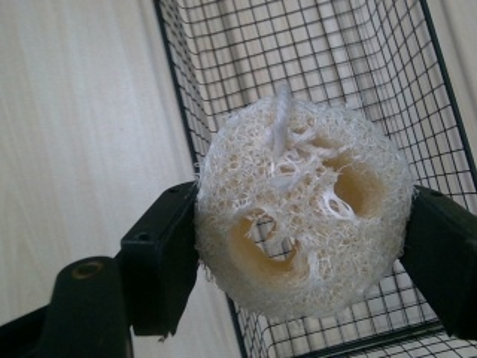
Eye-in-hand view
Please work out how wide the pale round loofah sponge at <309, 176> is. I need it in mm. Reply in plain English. The width of the pale round loofah sponge at <309, 176> is 55mm.
